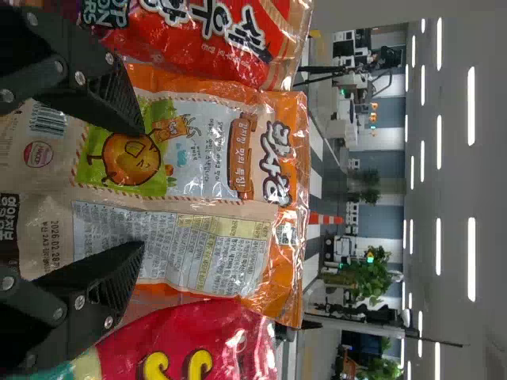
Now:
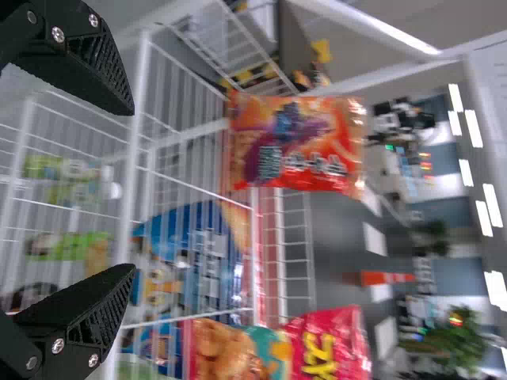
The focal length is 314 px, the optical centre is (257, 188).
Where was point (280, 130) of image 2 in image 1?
out of view
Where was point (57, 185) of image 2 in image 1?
out of view
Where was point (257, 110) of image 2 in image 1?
out of view
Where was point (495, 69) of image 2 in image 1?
out of view
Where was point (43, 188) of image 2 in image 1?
out of view
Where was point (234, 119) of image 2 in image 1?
out of view
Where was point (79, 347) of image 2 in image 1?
on the gripper
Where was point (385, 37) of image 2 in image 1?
out of view
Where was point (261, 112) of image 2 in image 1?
out of view
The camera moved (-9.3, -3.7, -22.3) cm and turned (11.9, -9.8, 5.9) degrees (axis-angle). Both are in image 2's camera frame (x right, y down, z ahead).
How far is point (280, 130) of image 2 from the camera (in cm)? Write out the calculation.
Same point in image 1: out of view, so can't triangulate
Estimated depth: about 47.5 cm
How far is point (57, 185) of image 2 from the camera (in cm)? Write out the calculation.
Same point in image 1: out of view, so can't triangulate
Estimated depth: about 73.1 cm
